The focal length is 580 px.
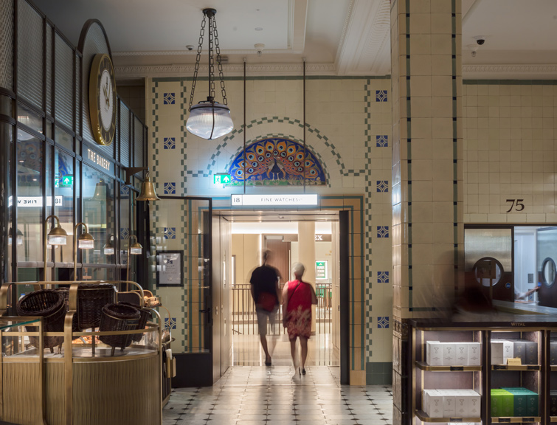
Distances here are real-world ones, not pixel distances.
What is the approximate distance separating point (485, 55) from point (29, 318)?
7551 mm

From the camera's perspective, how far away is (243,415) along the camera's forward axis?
6758 mm

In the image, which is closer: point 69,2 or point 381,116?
point 69,2

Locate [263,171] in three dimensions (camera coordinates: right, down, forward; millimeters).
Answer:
(-238, -629, 8867)

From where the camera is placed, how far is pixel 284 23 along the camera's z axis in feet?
24.2

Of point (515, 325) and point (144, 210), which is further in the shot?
point (144, 210)

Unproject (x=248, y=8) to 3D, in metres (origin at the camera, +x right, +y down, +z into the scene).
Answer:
(-0.36, -2.46, 6.96)

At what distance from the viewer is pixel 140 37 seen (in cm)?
779

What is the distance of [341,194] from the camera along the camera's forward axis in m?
8.84

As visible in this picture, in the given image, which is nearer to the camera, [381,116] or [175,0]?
[175,0]

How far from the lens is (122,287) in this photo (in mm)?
7691

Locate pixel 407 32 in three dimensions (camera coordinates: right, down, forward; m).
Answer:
(1.08, -1.51, 4.82)

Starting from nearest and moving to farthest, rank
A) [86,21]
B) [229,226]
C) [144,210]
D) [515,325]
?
[515,325] < [86,21] < [144,210] < [229,226]

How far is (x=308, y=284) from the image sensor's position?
958cm

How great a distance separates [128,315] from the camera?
3.55 metres

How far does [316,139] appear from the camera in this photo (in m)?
8.85

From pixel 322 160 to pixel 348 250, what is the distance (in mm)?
1431

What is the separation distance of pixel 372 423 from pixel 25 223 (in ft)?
13.8

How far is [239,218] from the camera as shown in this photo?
9883 millimetres

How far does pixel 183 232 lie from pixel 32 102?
3.95m

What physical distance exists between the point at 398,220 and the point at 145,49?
16.5 ft

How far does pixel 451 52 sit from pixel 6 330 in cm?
392

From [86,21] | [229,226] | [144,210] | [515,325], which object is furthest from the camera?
[229,226]
